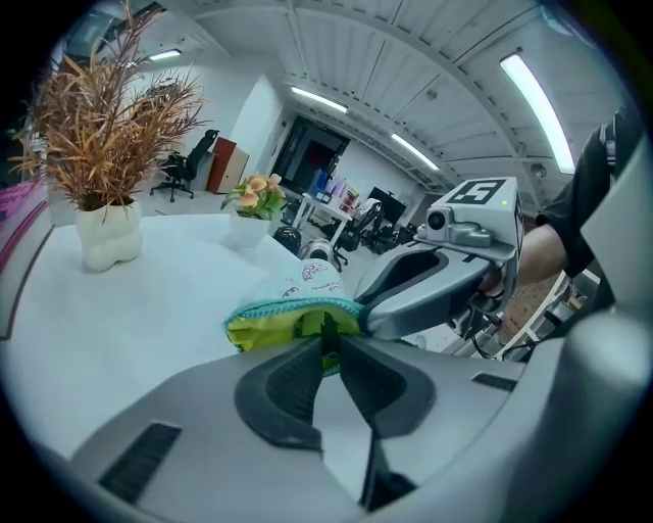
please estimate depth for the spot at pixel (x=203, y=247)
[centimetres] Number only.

23

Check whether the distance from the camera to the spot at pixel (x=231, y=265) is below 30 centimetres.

Yes

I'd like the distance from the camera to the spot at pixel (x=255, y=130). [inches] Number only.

92

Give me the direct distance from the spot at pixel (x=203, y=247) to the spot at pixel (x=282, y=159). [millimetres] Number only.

4826

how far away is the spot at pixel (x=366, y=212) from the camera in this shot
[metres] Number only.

2.71

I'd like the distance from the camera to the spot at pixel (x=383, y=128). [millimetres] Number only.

2650

